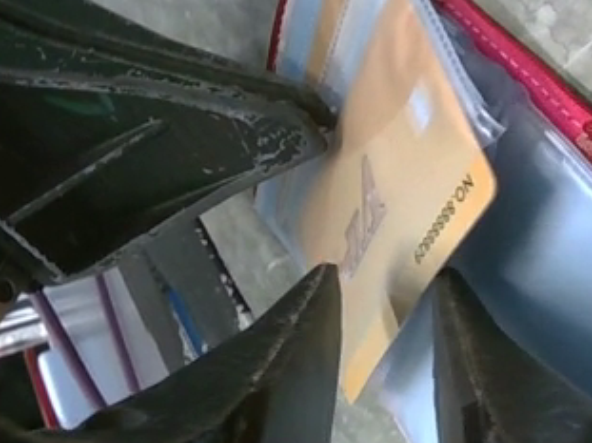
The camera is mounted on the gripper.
[request] Estimate how far from the lens the spot at (132,267) is. Answer in millimeters. No need to be exact.
[reply] Approximately 433 millimetres
[request] From where this photo was taken, how far away is the spot at (503,428)? Answer in millimeters. No need to be exact.
[reply] Approximately 69 millimetres
[request] Determine whether the spot at (265,333) or the spot at (322,324) is closer to the camera.
[reply] The spot at (265,333)
[request] Check the photo: how much farther is the spot at (379,426) than the spot at (514,280)? Answer in millimeters. No need to be exact.
[reply] Approximately 82 millimetres
[request] the depth at the spot at (164,219)? Answer in millimeters. No need to be exact.
[reply] Approximately 196 millimetres
[request] Now find how far the spot at (265,333) is from the spot at (322,324). Answer in millimeters. No need to be exact.
[reply] Approximately 23 millimetres
[request] How far is the spot at (132,267) away from the spot at (503,428)? Answer in millimeters. No need to be exact.
[reply] Approximately 380 millimetres
